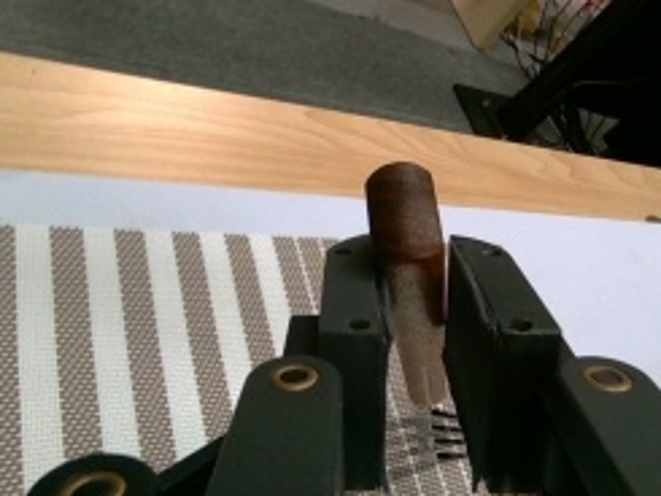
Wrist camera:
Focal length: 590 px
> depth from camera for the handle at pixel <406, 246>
97mm.
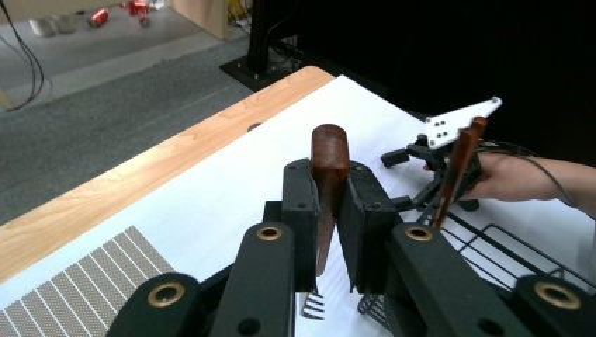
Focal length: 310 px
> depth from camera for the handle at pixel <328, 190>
100mm.
